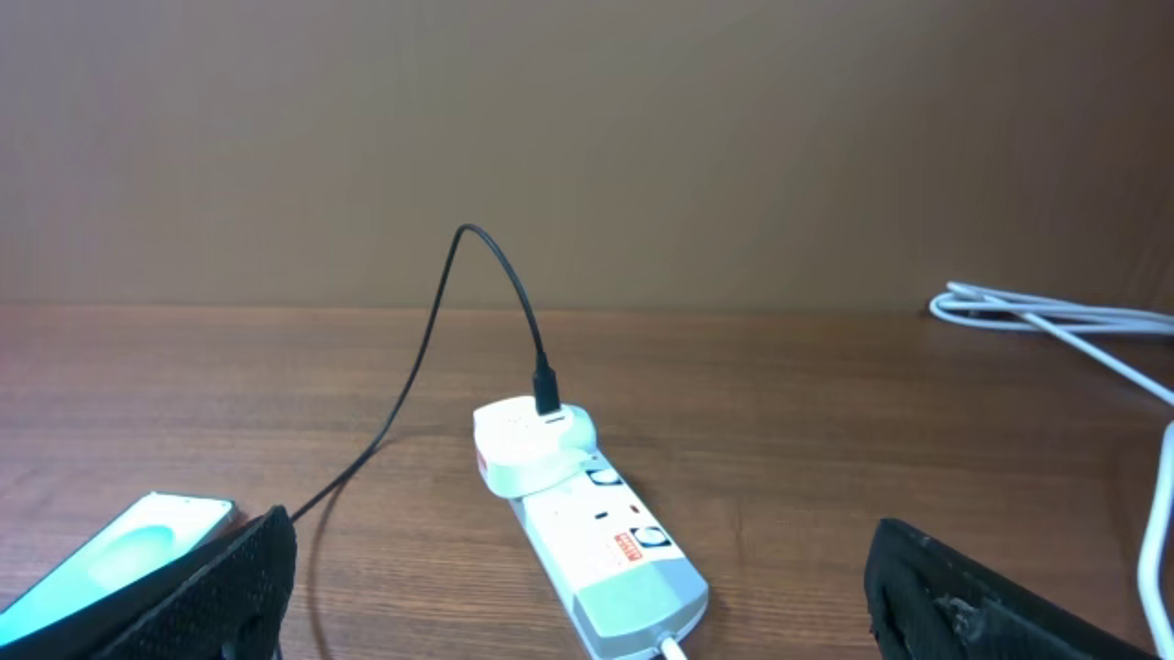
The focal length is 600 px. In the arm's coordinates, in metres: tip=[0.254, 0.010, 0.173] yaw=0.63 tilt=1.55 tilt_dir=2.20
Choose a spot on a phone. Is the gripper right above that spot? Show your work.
Phone: at (169, 523)
Going straight down, the gripper lands: below the image
Error right in the image ≈ -0.249 m
Error up in the image ≈ 0.194 m
Image right, in the arm's axes = (cos(yaw), sin(yaw)) = (cos(0.63), sin(0.63)) = (0.808, 0.589)
Image up, in the arm's axes = (-sin(yaw), cos(yaw)) = (-0.589, 0.808)
Move = error right × image right + error up × image up = -0.249 × (0.808, 0.589) + 0.194 × (-0.589, 0.808) = (-0.315, 0.010) m
Target = tip + move = (0.254, 0.010) + (-0.315, 0.010) = (-0.061, 0.020) m
Distance to move = √((-0.315)² + 0.010²) = 0.315 m
Lined up (within 0.02 m)? 0.315 ≥ 0.02, so no
